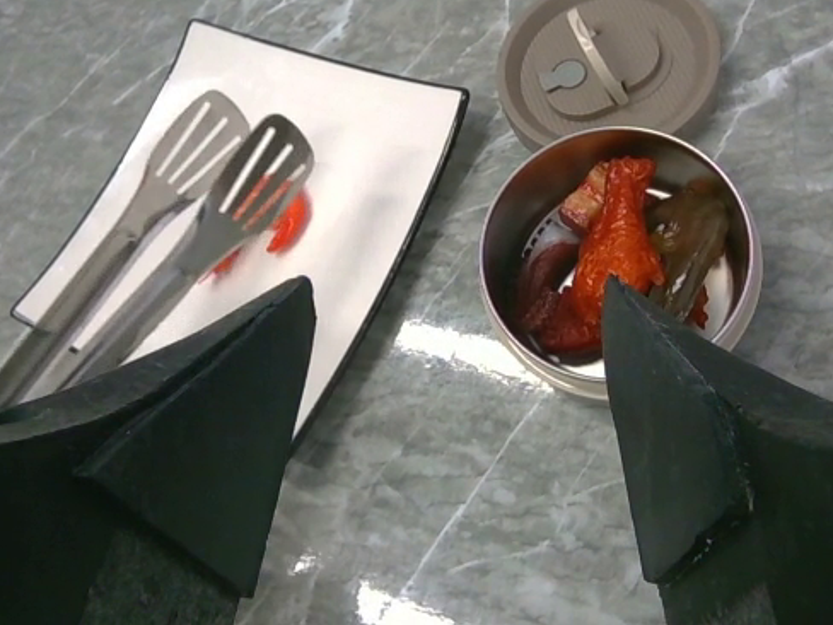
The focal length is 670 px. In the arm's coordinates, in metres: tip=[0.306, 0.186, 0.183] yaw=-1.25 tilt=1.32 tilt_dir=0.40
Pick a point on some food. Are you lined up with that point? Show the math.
Food: pixel (659, 246)
Spot straight below the gripper: (568, 393)
Gap right in the picture ≈ 0.040 m
Gap up in the picture ≈ 0.058 m
Picture right, in the arm's axes = (cos(yaw), sin(yaw)) = (cos(-1.25), sin(-1.25)) = (0.315, -0.949)
Picture up, in the arm's axes = (-sin(yaw), cos(yaw)) = (0.949, 0.315)
Move = gap right × picture right + gap up × picture up = 0.040 × (0.315, -0.949) + 0.058 × (0.949, 0.315) = (0.068, -0.020) m
Target = tip + move = (0.306, 0.186) + (0.068, -0.020) = (0.374, 0.166) m
Distance to move = √(0.068² + (-0.020)²) = 0.071 m
Lined up (within 0.02 m)? 0.071 ≥ 0.02, so no
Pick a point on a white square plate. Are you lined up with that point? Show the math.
White square plate: pixel (379, 130)
Spot straight below the gripper: (568, 393)
Gap right in the picture ≈ -0.102 m
Gap up in the picture ≈ 0.152 m
Picture right, in the arm's axes = (cos(yaw), sin(yaw)) = (cos(-1.25), sin(-1.25)) = (0.315, -0.949)
Picture up, in the arm's axes = (-sin(yaw), cos(yaw)) = (0.949, 0.315)
Move = gap right × picture right + gap up × picture up = -0.102 × (0.315, -0.949) + 0.152 × (0.949, 0.315) = (0.112, 0.145) m
Target = tip + move = (0.306, 0.186) + (0.112, 0.145) = (0.418, 0.331) m
Distance to move = √(0.112² + 0.145²) = 0.183 m
Lined up (within 0.02 m)? 0.183 ≥ 0.02, so no
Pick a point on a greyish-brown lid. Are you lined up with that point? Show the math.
Greyish-brown lid: pixel (618, 46)
Spot straight below the gripper: (568, 393)
Gap right in the picture ≈ 0.031 m
Gap up in the picture ≈ 0.182 m
Picture right, in the arm's axes = (cos(yaw), sin(yaw)) = (cos(-1.25), sin(-1.25)) = (0.315, -0.949)
Picture up, in the arm's axes = (-sin(yaw), cos(yaw)) = (0.949, 0.315)
Move = gap right × picture right + gap up × picture up = 0.031 × (0.315, -0.949) + 0.182 × (0.949, 0.315) = (0.182, 0.028) m
Target = tip + move = (0.306, 0.186) + (0.182, 0.028) = (0.488, 0.214) m
Distance to move = √(0.182² + 0.028²) = 0.184 m
Lined up (within 0.02 m)? 0.184 ≥ 0.02, so no
